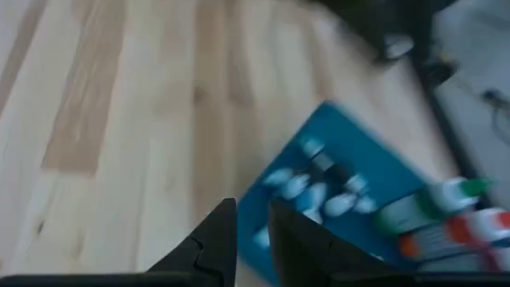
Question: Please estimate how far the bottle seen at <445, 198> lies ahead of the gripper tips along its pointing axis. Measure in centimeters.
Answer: 14.4 centimeters.

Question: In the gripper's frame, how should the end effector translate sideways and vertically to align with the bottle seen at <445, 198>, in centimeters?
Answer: Right by 19.2 centimeters and down by 7.3 centimeters.

